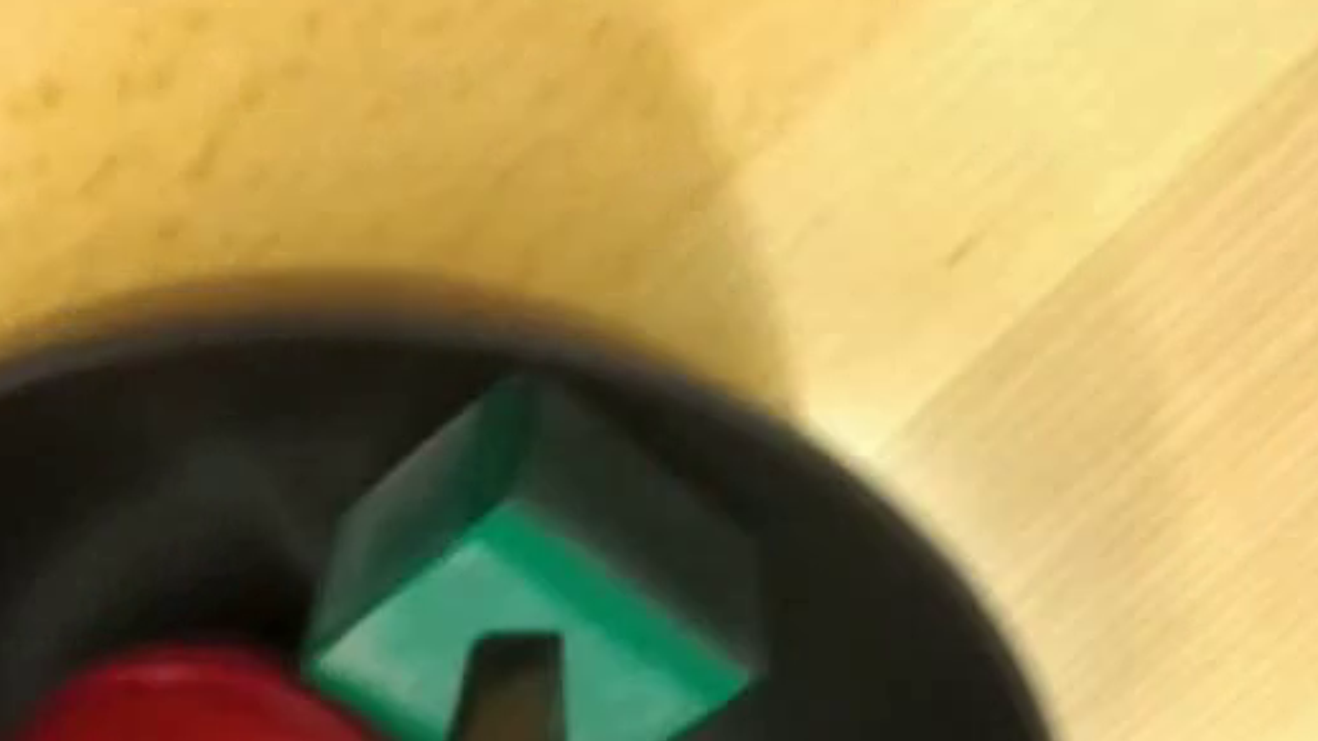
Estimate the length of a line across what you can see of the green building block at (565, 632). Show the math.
Real size ~ 4.9 cm
Edges: (377, 484), (691, 731)
Size in pixels = sqrt((691 - 377)**2 + (731 - 484)**2) = 400 px
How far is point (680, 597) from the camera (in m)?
0.21
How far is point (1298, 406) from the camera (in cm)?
26.4
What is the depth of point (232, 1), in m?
0.20
